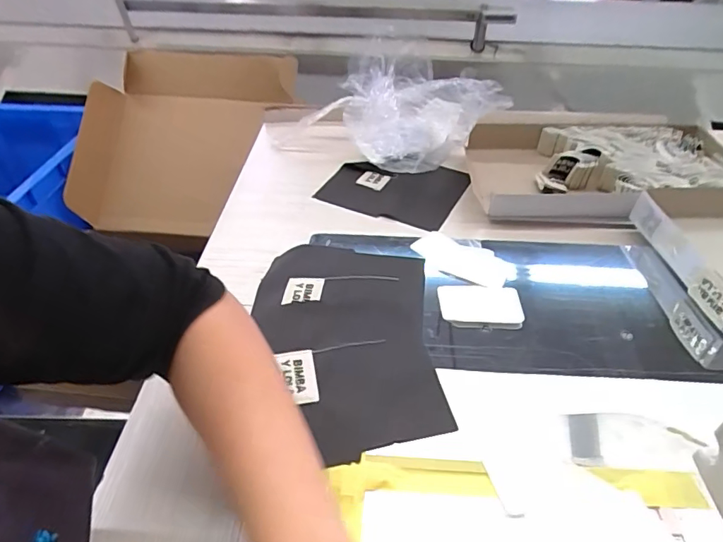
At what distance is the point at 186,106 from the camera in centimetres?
78.6

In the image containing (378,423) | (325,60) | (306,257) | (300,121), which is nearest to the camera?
(378,423)

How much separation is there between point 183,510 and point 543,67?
1.145 meters

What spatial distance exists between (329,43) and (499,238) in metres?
0.713

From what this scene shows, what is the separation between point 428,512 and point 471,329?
6.53 inches

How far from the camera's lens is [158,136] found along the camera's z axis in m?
0.814

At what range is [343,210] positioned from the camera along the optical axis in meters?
0.584

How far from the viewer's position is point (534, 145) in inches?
27.05

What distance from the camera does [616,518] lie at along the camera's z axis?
0.309m

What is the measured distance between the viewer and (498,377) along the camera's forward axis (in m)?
0.387

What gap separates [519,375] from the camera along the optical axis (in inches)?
15.29

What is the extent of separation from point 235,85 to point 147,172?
0.226 metres

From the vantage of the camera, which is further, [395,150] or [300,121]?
[300,121]

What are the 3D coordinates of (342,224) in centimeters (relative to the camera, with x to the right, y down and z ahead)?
(-2.2, -5.4, 55.2)

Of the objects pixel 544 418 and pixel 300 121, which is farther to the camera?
pixel 300 121

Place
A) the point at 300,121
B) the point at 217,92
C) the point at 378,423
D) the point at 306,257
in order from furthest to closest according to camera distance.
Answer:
the point at 217,92 > the point at 300,121 > the point at 306,257 > the point at 378,423

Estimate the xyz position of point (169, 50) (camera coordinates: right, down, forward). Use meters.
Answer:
(-0.387, -0.444, 0.975)

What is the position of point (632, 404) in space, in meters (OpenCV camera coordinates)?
(0.209, 0.102, 0.373)

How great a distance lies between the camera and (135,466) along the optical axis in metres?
0.343

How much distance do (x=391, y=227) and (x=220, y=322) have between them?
27.9 centimetres

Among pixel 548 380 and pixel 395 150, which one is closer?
pixel 548 380

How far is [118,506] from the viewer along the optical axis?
330 millimetres

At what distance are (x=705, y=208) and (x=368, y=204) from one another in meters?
0.384
